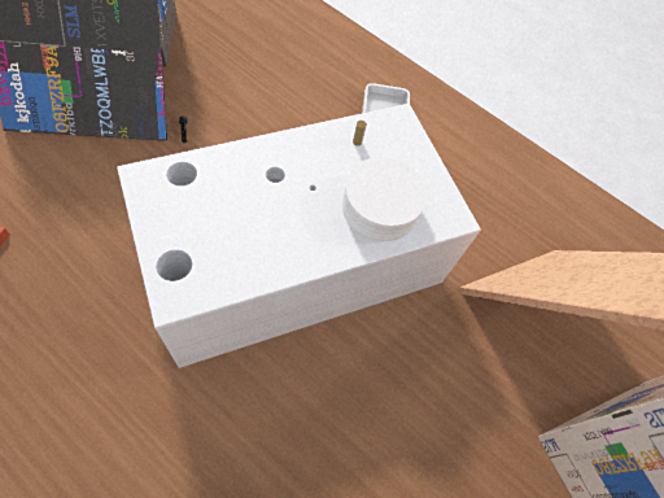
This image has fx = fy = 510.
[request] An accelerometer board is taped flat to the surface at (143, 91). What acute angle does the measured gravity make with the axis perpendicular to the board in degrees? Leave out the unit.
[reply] 55
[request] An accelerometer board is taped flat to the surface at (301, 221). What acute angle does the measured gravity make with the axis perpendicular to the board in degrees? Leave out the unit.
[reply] 0
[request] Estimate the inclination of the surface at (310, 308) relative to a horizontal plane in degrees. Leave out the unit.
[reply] 90
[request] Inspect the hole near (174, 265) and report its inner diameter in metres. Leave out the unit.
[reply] 0.018
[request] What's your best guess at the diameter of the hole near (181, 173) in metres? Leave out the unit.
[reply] 0.016
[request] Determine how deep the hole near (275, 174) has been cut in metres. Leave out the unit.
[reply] 0.011
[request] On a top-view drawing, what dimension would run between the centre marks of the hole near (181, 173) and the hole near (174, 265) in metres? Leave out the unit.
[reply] 0.055
